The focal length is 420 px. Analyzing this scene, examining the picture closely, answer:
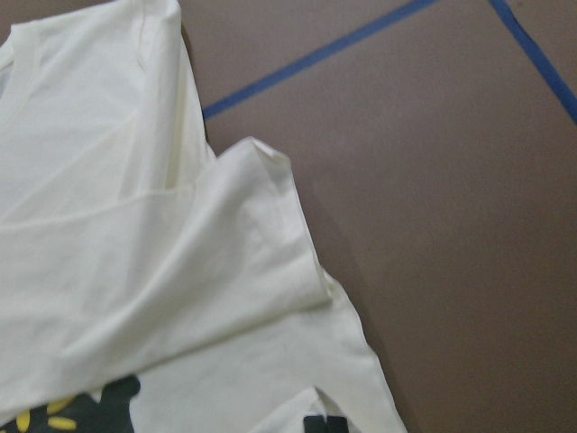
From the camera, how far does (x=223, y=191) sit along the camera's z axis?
0.30m

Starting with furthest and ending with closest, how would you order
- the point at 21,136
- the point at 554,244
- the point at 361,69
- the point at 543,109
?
the point at 21,136, the point at 361,69, the point at 543,109, the point at 554,244

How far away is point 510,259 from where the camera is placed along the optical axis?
260 millimetres

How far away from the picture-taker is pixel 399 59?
12.14 inches

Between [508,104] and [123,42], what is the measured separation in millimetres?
310

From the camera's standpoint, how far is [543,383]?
242 mm

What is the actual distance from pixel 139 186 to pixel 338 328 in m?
0.18

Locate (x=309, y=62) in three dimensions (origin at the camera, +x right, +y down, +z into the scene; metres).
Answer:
(0.015, -0.117, 0.321)

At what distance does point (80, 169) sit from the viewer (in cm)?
33.3

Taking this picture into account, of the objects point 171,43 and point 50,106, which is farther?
point 50,106

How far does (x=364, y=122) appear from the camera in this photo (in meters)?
0.30

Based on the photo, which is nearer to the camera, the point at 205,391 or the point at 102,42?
the point at 205,391

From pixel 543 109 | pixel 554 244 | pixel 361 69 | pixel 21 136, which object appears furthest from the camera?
pixel 21 136

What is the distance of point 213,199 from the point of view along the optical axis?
30.0 cm

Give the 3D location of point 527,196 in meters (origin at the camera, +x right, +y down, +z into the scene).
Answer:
(0.153, -0.012, 0.267)

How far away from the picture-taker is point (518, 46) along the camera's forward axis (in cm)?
29.2

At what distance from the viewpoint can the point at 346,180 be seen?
293 millimetres

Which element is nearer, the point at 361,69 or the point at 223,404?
the point at 223,404

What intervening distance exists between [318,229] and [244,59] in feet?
0.50

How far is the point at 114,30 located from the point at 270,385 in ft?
1.05

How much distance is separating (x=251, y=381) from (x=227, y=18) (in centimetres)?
28.3

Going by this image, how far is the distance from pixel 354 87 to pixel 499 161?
0.373ft

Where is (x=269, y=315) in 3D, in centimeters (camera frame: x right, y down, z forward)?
(-1.4, 6.6, 27.6)
